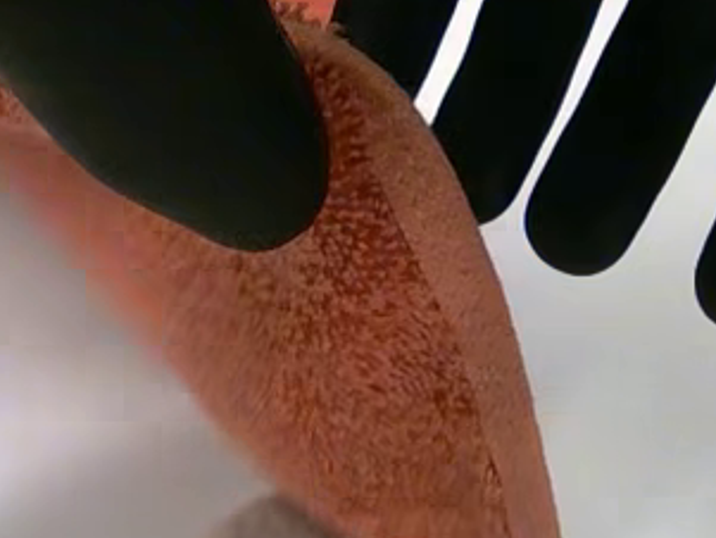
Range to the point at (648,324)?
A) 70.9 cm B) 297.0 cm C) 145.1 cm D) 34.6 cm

D

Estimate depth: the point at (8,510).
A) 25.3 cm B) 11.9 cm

A

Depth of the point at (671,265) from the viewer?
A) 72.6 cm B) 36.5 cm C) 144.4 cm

B

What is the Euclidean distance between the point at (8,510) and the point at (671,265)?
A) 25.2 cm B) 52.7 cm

A

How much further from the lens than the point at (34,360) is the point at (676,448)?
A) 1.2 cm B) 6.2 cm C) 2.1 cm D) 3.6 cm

B

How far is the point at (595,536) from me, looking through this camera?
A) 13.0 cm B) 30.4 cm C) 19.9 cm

B

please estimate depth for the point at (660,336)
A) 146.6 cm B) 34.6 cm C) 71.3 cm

B

